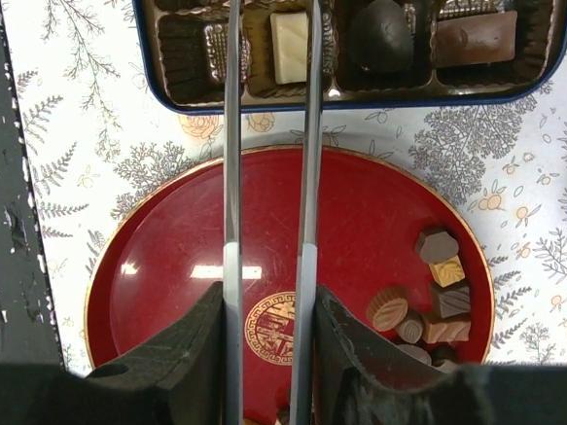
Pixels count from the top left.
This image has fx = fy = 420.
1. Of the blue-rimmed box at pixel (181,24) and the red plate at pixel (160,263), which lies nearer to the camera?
The blue-rimmed box is closest.
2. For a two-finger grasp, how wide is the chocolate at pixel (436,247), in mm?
25mm or so.
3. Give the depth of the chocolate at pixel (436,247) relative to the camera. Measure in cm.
29.3cm, roughly.
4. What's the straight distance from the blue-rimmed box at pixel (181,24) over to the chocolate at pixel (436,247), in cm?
21.3cm
